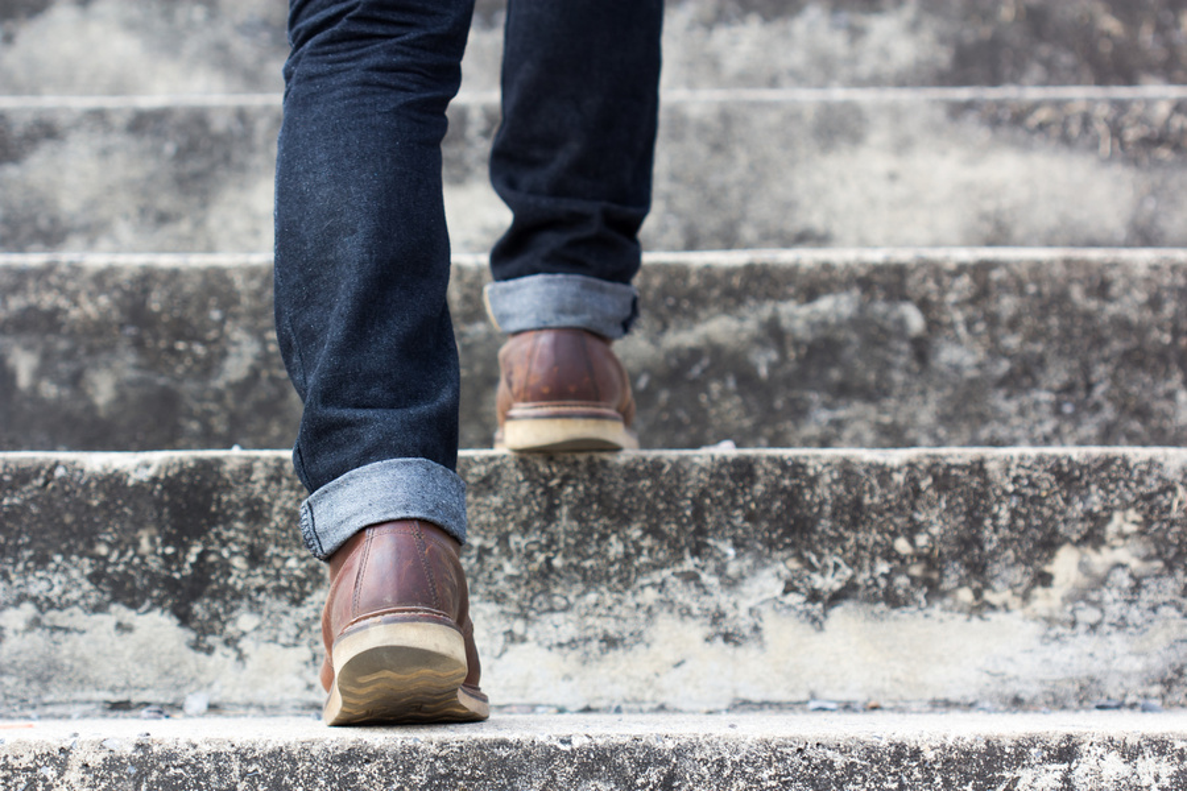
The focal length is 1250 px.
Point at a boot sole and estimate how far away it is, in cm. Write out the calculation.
Location: (401, 676)
Edge pixels: (334, 675), (464, 678)
Apparent span = √((464 − 334)² + (678 − 675)²) = 130 px
True span ≈ 7.8 cm
Depth = focal length × true span ÷ apparent span = 1250 × 7.8 ÷ 130 = 75.0 cm
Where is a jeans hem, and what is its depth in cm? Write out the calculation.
Location: (562, 305)
Edge pixels: (486, 301), (637, 307)
Apparent span = √((637 − 486)² + (307 − 301)²) = 151 px
True span ≈ 12.3 cm
Depth = focal length × true span ÷ apparent span = 1250 × 12.3 ÷ 151 = 101.8 cm
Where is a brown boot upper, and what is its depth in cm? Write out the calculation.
Location: (398, 585)
Edge pixels: (330, 584), (466, 585)
Apparent span = √((466 − 330)² + (585 − 584)²) = 136 px
True span ≈ 8.3 cm
Depth = focal length × true span ÷ apparent span = 1250 × 8.3 ÷ 136 = 76.3 cm
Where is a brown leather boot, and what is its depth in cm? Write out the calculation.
Location: (398, 630)
Edge pixels: (391, 522), (406, 720)
Apparent span = √((406 − 391)² + (720 − 522)²) = 199 px
True span ≈ 12.1 cm
Depth = focal length × true span ÷ apparent span = 1250 × 12.1 ÷ 199 = 76.0 cm
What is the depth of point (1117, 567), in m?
1.01
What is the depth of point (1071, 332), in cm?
129.4
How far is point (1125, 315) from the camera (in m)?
1.29
